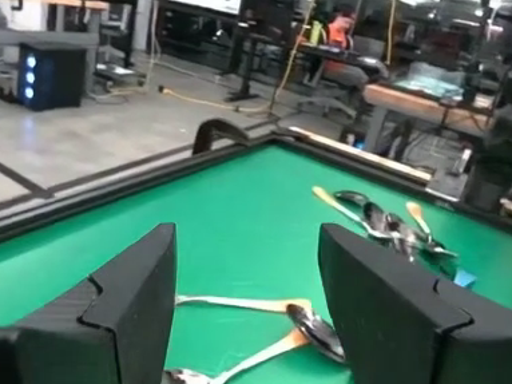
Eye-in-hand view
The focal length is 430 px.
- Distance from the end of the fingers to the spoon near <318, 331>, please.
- 251 mm
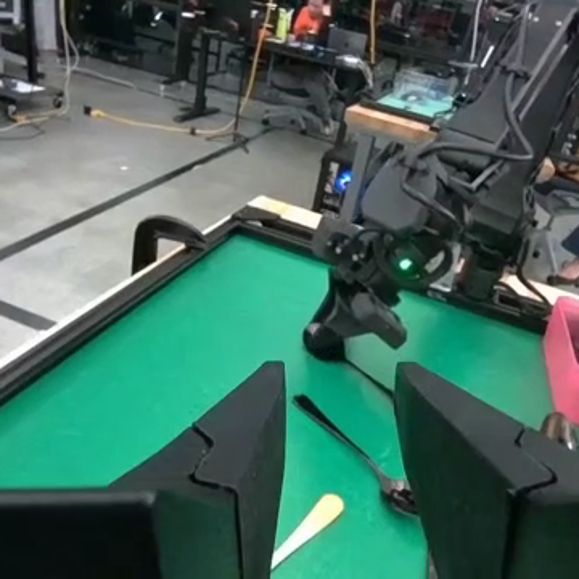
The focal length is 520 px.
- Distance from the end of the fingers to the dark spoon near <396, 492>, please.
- 344 mm
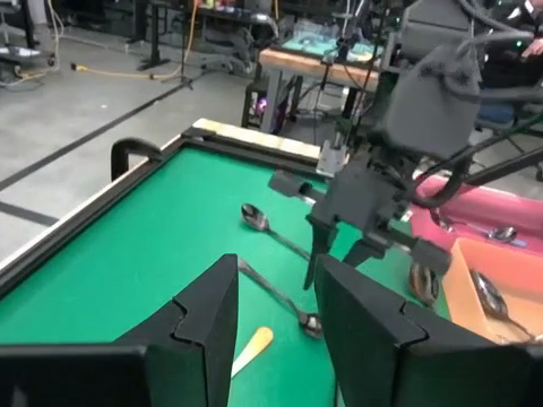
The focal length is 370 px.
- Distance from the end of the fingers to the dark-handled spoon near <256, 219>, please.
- 450 mm
